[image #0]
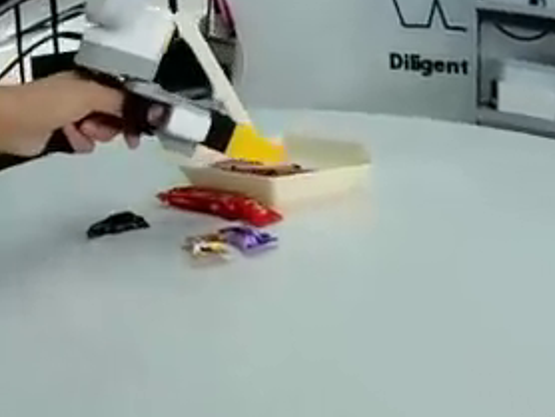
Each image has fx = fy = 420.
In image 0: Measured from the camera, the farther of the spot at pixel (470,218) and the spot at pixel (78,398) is the spot at pixel (470,218).
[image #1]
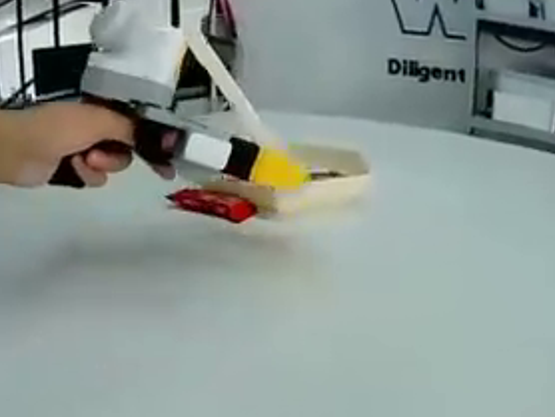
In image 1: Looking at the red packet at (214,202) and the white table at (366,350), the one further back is the red packet.
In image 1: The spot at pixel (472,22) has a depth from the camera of 179.1 cm.
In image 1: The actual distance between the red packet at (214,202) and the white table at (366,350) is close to 23.5 cm.
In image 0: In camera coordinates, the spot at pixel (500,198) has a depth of 42.2 cm.
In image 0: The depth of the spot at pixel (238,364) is 18.7 cm.
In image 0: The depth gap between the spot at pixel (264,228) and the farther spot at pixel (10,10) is 374.8 cm.
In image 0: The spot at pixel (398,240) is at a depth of 31.8 cm.
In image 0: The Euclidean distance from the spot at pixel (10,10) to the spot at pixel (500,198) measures 567.4 cm.
